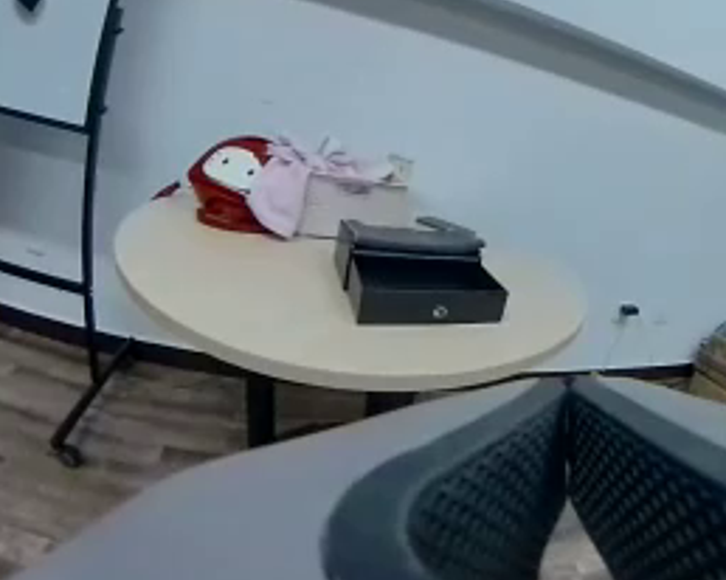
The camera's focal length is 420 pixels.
Operator: Give an estimate of the distance between the black box at <423, 274> and the point at <597, 161>. (Unit: m) Number only.
Robot: 1.04
Operator: What's the distance from my viewpoint to the black box at <423, 274>? (Unit: m) Number only.
Robot: 0.77
Operator: Could you check which is nearer to the camera, the point at <597, 161> or the point at <370, 336>?
Robot: point at <370, 336>
Operator: From the camera's point of view, which is nearer: the point at <254, 68> or the point at <327, 358>?
Robot: point at <327, 358>
Operator: How much distance separates the camera from the point at <339, 66>? (Unit: m) Number only.
Robot: 1.28
